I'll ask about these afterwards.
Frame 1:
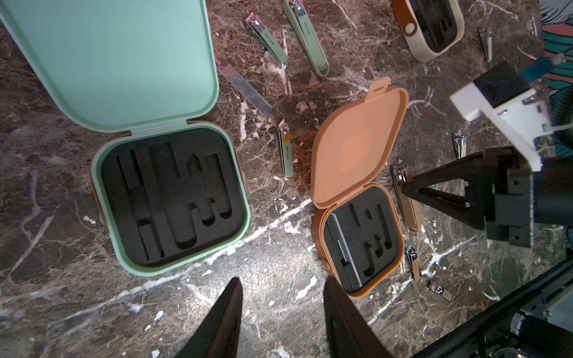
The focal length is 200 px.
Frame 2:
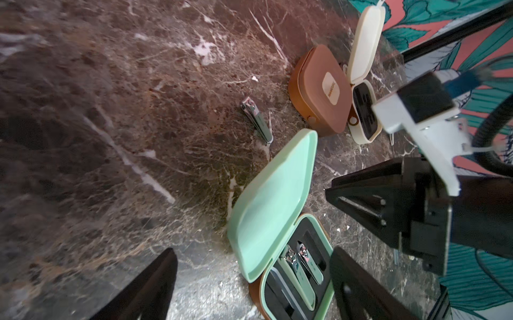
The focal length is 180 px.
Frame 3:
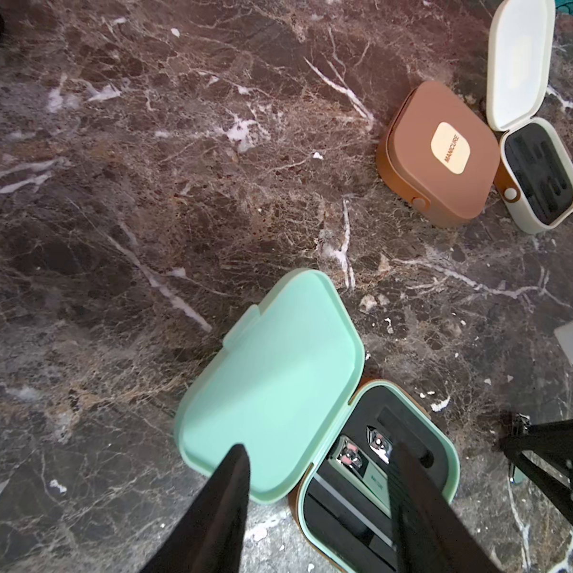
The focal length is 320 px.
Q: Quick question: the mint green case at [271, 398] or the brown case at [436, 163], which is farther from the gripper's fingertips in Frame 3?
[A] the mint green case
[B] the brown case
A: B
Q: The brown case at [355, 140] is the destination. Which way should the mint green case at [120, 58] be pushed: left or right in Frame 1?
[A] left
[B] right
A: B
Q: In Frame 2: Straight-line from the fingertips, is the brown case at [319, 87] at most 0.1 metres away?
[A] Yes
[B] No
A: B
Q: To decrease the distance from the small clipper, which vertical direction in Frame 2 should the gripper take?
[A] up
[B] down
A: A
